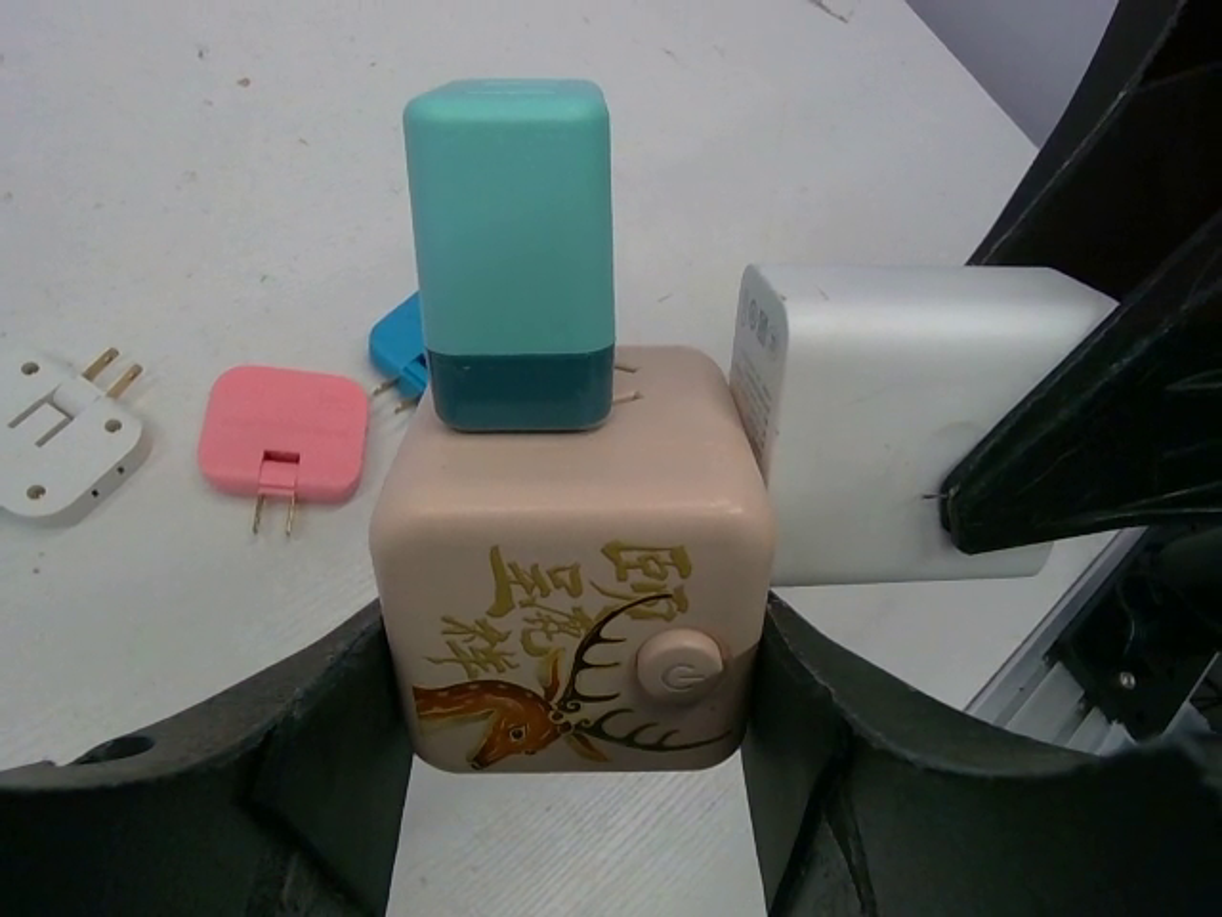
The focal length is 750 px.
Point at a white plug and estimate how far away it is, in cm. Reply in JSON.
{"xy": [69, 440], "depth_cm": 28.8}
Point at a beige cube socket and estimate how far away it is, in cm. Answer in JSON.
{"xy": [575, 577], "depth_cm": 10.0}
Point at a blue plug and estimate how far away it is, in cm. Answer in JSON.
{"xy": [396, 339], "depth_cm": 34.7}
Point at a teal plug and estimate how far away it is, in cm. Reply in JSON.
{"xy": [506, 153], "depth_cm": 9.2}
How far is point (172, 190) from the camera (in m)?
0.358
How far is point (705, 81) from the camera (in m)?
0.508
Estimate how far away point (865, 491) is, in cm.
12.0
